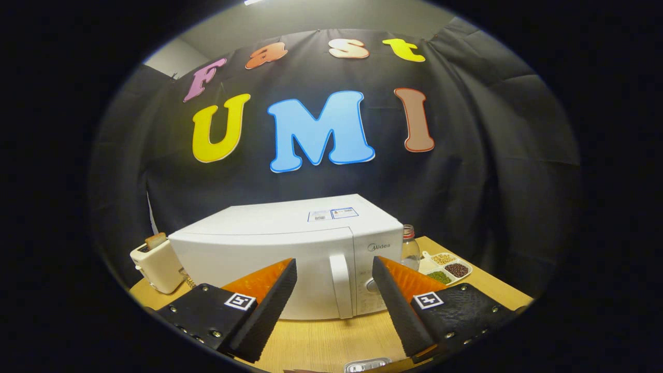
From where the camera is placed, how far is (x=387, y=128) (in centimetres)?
51.5

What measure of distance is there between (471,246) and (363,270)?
682 mm

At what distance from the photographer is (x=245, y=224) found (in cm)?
27.3

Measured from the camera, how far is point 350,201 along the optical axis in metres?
0.39

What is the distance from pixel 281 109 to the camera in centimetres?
50.4

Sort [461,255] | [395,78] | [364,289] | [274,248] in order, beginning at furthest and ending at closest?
[461,255] > [395,78] > [364,289] > [274,248]

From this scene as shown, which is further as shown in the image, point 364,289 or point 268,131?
point 268,131

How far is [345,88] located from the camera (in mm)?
497

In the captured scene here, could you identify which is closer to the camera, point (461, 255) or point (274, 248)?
point (274, 248)

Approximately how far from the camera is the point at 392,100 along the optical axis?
1.646 feet

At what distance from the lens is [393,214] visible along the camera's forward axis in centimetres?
57.5

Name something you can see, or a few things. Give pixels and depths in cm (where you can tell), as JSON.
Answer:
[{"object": "clear bottle", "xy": [409, 248]}, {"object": "white microwave", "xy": [269, 248], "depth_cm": 19.5}, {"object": "clear-topped container", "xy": [368, 366]}, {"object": "wooden table", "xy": [321, 342]}, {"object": "cream toaster", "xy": [155, 264]}]

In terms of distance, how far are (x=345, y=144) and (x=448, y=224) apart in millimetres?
552

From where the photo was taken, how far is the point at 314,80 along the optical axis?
1.625 ft

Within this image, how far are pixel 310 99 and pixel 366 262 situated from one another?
1.895 ft

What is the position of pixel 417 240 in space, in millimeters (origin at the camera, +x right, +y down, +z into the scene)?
(315, 207, 580)

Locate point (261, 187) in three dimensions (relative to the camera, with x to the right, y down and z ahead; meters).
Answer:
(-0.256, -0.024, 0.542)

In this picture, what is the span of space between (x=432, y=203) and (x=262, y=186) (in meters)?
0.62
